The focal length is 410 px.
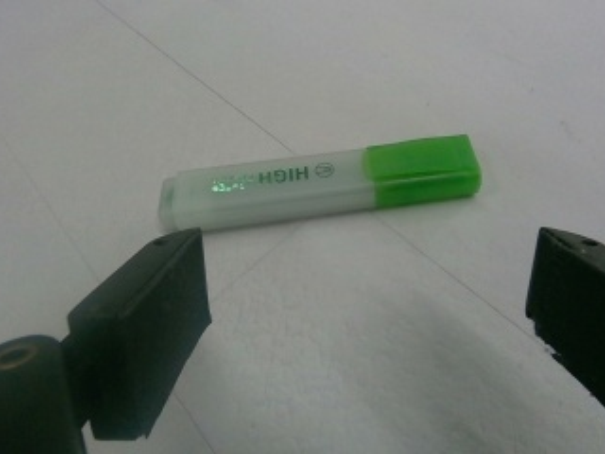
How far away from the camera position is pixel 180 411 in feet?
0.43

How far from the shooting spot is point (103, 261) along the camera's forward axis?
0.17 metres

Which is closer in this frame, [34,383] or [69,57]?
[34,383]

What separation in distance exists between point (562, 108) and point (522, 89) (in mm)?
19

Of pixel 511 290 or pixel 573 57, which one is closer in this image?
pixel 511 290

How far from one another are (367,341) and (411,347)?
1.4 cm

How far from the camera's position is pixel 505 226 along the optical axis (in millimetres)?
147

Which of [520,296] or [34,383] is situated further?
[520,296]

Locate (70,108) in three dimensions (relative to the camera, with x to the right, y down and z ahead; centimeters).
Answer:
(-11.9, -6.1, 21.9)

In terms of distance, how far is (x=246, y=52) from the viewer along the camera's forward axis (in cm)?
22.3

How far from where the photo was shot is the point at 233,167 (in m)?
0.16

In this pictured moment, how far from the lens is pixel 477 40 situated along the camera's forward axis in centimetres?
20.2

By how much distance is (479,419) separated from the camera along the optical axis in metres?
0.12

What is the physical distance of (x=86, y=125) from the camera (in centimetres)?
21.0

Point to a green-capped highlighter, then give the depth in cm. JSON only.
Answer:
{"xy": [318, 180], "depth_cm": 15.3}

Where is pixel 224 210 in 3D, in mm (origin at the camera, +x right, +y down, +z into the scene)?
(-29, -6, 155)

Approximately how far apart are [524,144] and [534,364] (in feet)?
0.30

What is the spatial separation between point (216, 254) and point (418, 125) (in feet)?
0.34
